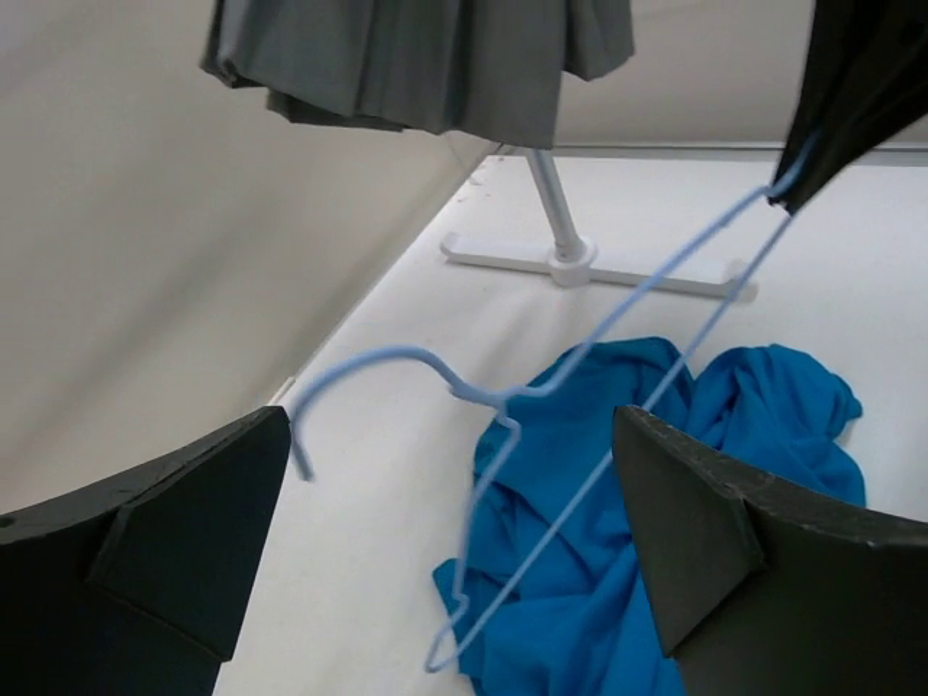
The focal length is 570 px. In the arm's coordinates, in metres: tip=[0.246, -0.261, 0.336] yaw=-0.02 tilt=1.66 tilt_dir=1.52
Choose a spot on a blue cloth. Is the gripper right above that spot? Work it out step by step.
Blue cloth: at (574, 634)
Spot straight below the gripper: below the picture
Gap right in the picture ≈ -0.029 m
Gap up in the picture ≈ 0.033 m
Picture right, in the arm's axes = (cos(yaw), sin(yaw)) = (cos(-0.02), sin(-0.02)) = (1.000, -0.020)
Picture up, in the arm's axes = (-sin(yaw), cos(yaw)) = (0.020, 1.000)
Move = gap right * picture right + gap up * picture up = -0.029 * (1.000, -0.020) + 0.033 * (0.020, 1.000) = (-0.028, 0.034) m
Goal = tip + move = (0.246, -0.261) + (-0.028, 0.034) = (0.218, -0.227) m
Distance to move = sqrt((-0.028)^2 + 0.034^2) = 0.044 m
Lined up (within 0.02 m)? 0.044 >= 0.02, so no
